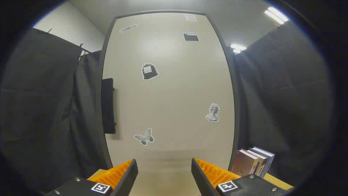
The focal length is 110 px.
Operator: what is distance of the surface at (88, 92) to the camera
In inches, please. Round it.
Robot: around 25 in
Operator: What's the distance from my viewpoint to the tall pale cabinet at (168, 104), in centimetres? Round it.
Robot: around 27 cm
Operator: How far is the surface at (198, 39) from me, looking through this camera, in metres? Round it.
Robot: around 0.30 m
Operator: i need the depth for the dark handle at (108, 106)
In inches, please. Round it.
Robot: around 9 in
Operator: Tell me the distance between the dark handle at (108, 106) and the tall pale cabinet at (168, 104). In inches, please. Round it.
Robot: around 6 in
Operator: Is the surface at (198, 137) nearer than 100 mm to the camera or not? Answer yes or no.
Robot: no
